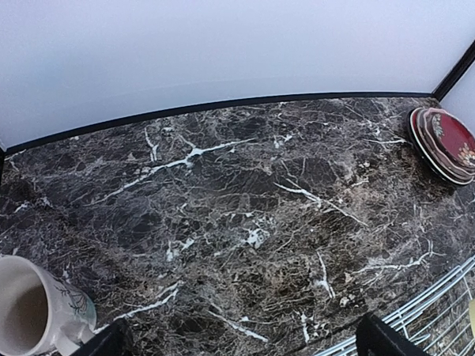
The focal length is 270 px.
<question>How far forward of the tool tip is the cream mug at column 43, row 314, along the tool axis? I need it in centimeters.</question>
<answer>11 centimeters</answer>
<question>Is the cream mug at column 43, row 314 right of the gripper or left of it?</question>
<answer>left</answer>
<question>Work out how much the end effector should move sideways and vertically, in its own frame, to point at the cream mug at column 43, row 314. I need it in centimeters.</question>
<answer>left by 25 centimeters and down by 16 centimeters</answer>
